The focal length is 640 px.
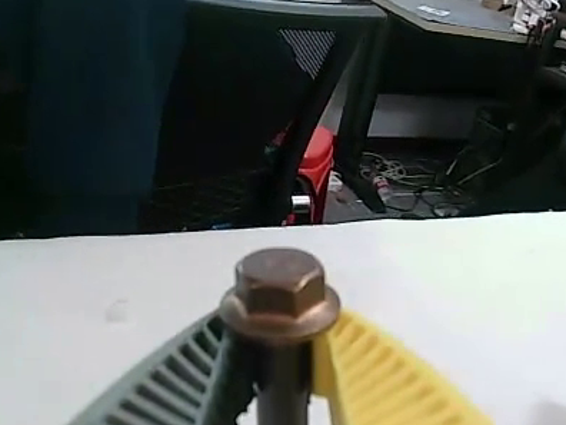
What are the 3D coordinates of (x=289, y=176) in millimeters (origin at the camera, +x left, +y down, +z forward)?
(-10, -56, 1006)

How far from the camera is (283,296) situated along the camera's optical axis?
11.0 cm

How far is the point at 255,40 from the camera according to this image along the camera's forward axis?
0.798 m

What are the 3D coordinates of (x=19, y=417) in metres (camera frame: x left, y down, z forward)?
(0.171, 0.133, 0.439)

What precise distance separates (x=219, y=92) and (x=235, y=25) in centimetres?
9.1

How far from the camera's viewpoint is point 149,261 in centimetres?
60.9

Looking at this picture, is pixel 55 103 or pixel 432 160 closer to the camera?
pixel 55 103

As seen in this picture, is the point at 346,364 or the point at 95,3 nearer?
the point at 346,364

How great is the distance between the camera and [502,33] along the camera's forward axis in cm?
210.7

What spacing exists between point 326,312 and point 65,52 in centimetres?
63.1

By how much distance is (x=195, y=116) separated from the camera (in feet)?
2.691

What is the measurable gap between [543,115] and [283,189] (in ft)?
4.981

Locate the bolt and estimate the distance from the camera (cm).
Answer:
(280,375), 11.7 cm

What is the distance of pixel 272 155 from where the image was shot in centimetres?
98.9

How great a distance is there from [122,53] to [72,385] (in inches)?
14.15

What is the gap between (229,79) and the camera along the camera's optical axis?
815 millimetres

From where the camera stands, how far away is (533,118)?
2.213m

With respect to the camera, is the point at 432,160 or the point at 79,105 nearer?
the point at 79,105
